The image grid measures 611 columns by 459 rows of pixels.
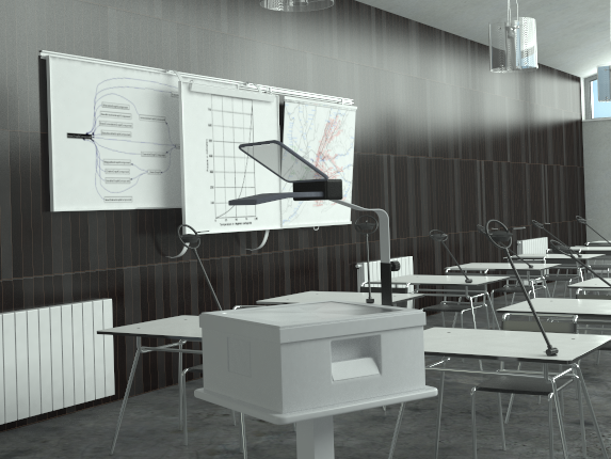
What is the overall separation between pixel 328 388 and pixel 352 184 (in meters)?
6.23

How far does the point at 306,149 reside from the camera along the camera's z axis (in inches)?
320

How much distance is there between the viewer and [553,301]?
565 cm

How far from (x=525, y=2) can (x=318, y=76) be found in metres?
3.43

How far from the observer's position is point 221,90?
6.94 metres

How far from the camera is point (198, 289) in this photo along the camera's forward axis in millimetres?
7106

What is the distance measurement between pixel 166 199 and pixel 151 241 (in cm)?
32

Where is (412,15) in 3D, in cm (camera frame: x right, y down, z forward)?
(115, -231, 1007)

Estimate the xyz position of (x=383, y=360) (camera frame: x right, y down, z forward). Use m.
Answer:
(0.25, 0.41, 2.99)

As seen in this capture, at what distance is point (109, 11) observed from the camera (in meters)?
6.37

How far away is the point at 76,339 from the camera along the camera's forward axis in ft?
19.6

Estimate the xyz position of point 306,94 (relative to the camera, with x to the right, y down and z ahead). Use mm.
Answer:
(10, -1202, 8383)

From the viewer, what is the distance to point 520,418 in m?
5.50

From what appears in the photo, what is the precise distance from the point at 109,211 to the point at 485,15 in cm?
605

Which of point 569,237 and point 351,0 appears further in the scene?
point 569,237

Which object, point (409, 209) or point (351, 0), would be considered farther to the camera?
point (409, 209)

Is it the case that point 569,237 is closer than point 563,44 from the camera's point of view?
No

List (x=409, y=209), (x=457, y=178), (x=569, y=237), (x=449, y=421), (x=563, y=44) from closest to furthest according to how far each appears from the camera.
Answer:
1. (x=449, y=421)
2. (x=409, y=209)
3. (x=457, y=178)
4. (x=563, y=44)
5. (x=569, y=237)

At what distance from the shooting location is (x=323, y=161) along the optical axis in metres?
8.37

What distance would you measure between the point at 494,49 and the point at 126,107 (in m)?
2.71

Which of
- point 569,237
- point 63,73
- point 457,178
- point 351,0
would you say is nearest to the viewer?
point 63,73

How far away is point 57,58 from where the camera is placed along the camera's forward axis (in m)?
5.92

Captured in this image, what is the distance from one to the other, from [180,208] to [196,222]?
0.86 ft
